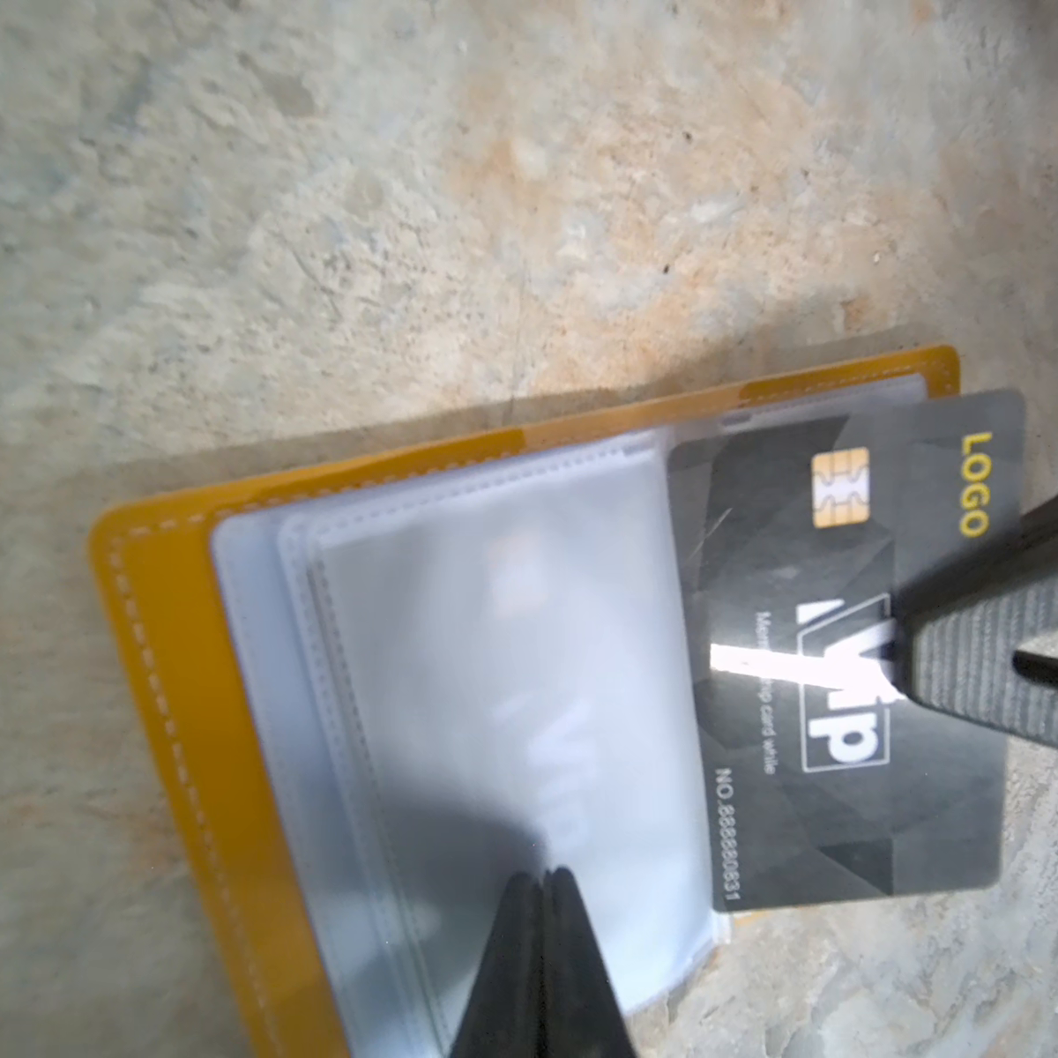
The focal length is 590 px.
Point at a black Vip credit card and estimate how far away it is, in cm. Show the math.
Pixel: (853, 784)
Edges: (842, 418), (895, 894)
Size in the image = √((895 − 842)² + (894 − 418)²) = 479 px
Actual size ≈ 8.4 cm
Depth = focal length × actual size / size in the image = 590 × 8.4 / 479 = 10.3 cm
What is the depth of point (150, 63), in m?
0.068
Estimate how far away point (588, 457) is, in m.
0.094
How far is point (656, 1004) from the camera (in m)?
0.119
